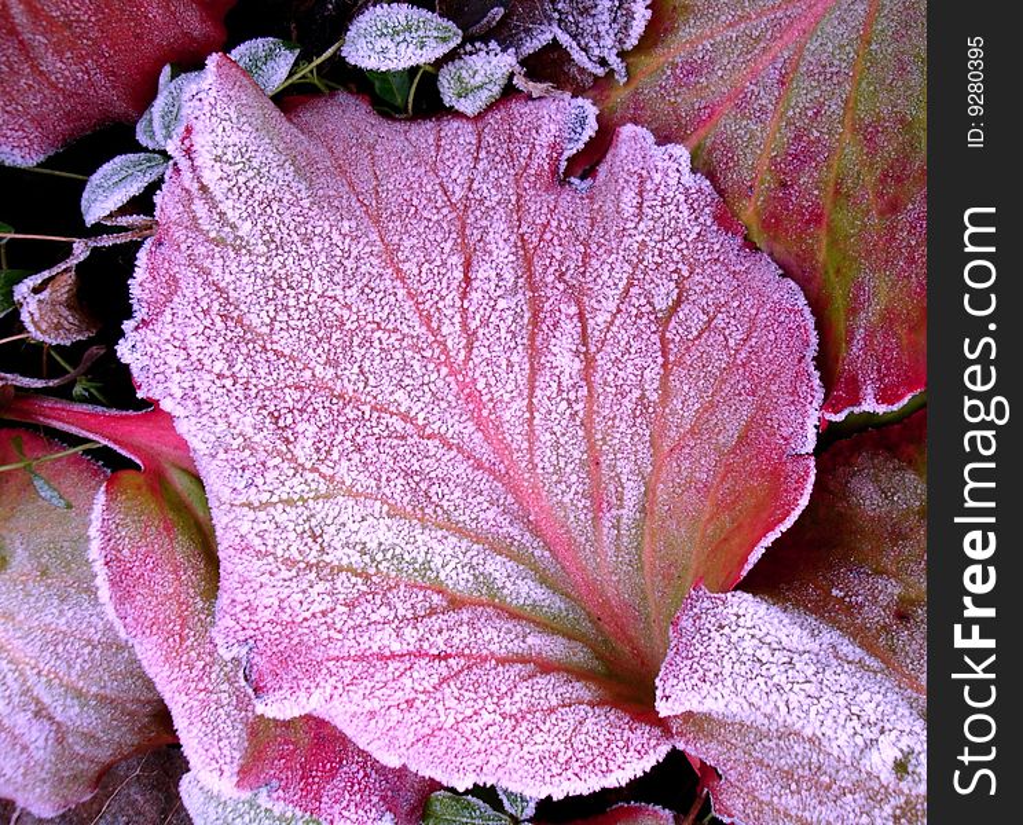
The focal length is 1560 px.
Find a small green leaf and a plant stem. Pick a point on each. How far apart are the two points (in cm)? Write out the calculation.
Small green leaf: at (459, 811), depth ~ 35.8 cm
Plant stem: at (308, 68), depth ~ 33.5 cm
Difference in the image plane ~ 16.9 cm
Depth difference = 35.8 - 33.5 = 2.3 cm
Straight-line distance = sqrt(difference in the image plane**2 + depth difference**2) = sqrt(16.9**2 + 2.3**2) = 17.1 cm
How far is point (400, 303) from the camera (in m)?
0.322
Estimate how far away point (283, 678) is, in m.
0.310
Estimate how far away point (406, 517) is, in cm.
32.3
